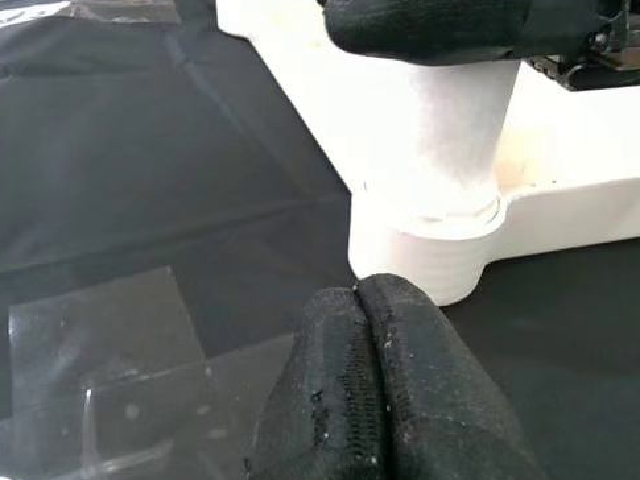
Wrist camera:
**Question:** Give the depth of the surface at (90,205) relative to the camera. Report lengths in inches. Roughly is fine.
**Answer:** 9 in

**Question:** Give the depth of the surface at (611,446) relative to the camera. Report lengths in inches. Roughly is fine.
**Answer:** 6 in

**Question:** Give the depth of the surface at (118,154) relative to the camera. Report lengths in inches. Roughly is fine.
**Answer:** 11 in

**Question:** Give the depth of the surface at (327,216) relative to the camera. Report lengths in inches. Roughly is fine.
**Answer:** 10 in

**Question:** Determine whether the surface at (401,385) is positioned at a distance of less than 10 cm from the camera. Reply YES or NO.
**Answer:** YES

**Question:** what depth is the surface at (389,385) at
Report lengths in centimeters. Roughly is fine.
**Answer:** 7 cm

